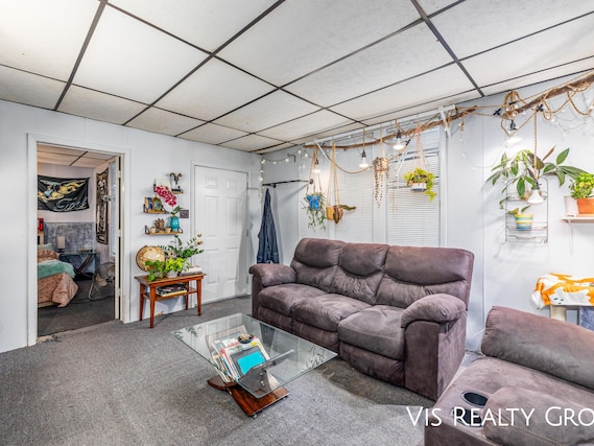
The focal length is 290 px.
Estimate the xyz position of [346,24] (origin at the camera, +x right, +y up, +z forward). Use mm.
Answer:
(291, 1164, 1720)

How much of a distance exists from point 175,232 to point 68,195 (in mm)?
3751

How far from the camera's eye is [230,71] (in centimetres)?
229

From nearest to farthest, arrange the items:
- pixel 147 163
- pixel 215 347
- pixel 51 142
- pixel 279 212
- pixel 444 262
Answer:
pixel 215 347 < pixel 444 262 < pixel 51 142 < pixel 147 163 < pixel 279 212

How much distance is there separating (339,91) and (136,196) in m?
2.88

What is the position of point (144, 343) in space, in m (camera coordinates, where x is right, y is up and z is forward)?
(-1.60, -1.27, 3.17)

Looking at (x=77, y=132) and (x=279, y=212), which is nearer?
(x=77, y=132)

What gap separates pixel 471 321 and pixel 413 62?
240 centimetres

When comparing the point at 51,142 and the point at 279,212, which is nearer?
the point at 51,142

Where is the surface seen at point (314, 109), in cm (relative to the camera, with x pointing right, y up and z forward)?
(19, 118, 306)

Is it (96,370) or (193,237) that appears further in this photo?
(193,237)

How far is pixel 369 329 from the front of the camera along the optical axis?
236 cm

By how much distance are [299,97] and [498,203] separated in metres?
2.10

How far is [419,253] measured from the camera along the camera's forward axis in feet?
9.49

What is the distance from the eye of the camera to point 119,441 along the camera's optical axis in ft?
5.83

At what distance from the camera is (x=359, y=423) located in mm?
1875

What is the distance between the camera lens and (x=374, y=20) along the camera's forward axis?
1677 millimetres

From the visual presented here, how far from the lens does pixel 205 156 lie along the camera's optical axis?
454cm

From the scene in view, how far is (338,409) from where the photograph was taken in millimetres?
2013

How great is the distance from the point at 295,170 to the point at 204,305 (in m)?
2.47

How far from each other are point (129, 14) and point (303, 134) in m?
2.52

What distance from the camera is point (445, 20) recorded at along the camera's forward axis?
1658 mm

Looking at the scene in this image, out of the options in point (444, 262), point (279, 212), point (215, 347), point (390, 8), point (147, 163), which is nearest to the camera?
point (390, 8)
